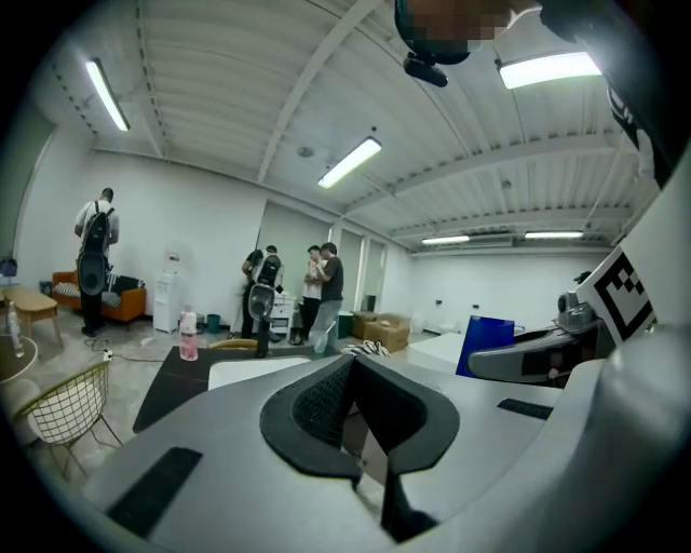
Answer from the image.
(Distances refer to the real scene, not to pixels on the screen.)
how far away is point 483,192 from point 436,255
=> About 2.68 m, straight-line.
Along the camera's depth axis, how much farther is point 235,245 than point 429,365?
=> 1.12 m farther.
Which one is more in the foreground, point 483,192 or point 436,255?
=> Point 483,192 is nearer.
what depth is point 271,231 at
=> It's 2.92 m away.
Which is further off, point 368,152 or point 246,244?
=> My answer is point 246,244.
